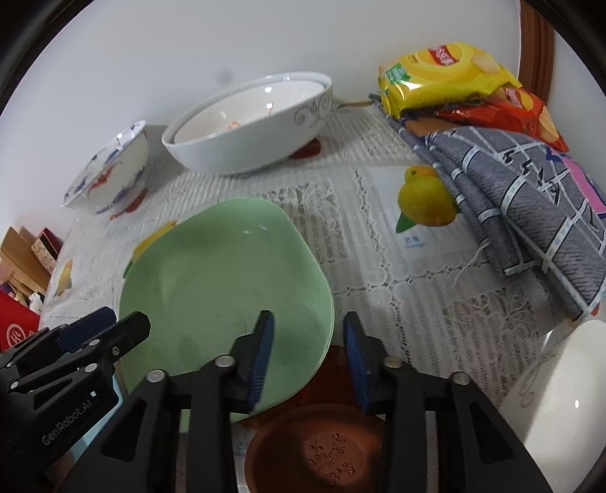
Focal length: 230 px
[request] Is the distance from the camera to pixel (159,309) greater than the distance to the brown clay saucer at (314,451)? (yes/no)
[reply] yes
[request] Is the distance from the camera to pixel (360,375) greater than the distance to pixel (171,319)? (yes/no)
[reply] no
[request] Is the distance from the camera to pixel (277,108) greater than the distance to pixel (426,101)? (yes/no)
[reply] yes
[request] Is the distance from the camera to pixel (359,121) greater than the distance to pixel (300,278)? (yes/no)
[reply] yes
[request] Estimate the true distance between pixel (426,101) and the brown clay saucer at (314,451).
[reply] 32.8 cm
